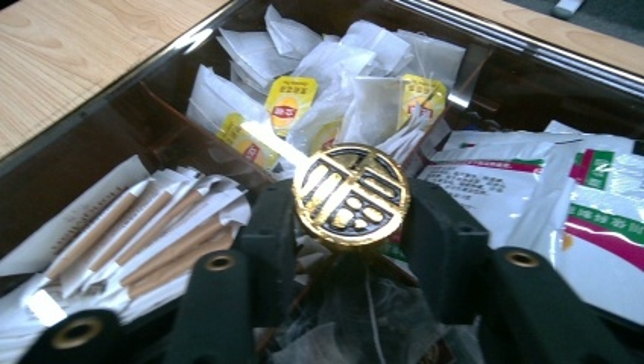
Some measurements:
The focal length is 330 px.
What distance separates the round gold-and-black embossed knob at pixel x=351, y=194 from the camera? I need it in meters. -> 0.091
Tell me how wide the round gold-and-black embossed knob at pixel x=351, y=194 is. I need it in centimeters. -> 3.2
